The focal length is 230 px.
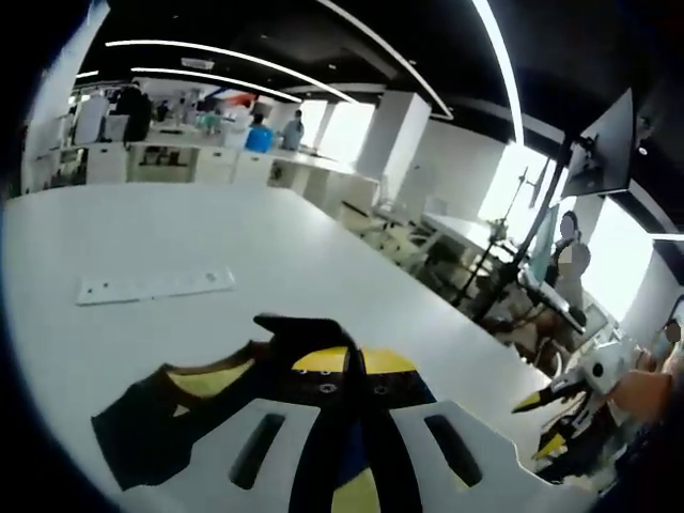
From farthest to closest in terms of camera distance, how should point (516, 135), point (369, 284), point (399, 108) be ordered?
point (399, 108)
point (516, 135)
point (369, 284)

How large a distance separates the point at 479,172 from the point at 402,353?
4.397m

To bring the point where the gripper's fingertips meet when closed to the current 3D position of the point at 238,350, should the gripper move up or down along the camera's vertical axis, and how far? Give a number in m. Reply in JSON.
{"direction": "down", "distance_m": 0.065}

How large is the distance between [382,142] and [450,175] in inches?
58.86

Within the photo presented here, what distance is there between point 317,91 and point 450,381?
6.514 m

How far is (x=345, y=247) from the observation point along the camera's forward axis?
0.617 meters

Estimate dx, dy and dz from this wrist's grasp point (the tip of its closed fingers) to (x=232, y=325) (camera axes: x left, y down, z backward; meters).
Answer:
(0.157, 0.045, -0.138)

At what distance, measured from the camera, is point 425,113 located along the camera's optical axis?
11.864ft

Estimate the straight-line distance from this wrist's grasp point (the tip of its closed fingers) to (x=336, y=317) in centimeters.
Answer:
23.9

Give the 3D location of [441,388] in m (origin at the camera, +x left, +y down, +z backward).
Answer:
(-0.136, 0.204, -0.280)

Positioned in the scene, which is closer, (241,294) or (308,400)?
(308,400)

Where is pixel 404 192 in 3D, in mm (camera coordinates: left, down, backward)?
(-1120, -1295, -4630)

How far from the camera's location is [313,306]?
0.363 m

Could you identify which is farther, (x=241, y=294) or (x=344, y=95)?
(x=344, y=95)

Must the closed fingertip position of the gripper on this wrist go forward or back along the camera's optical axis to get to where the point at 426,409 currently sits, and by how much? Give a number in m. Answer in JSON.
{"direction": "back", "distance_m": 0.064}

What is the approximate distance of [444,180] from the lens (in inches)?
160.69

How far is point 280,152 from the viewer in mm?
2703

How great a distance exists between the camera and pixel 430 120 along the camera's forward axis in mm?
4042

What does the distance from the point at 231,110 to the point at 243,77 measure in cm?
99.5

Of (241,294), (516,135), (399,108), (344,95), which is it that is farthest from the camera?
(344,95)

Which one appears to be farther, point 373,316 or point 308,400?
point 373,316

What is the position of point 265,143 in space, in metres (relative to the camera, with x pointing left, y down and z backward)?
(0.900, -1.148, -2.052)

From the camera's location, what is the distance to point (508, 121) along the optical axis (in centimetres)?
290.8

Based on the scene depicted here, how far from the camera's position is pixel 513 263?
621mm

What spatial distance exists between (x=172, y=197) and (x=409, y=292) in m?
0.715

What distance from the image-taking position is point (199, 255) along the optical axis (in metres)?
0.351

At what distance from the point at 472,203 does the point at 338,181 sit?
103.36 inches
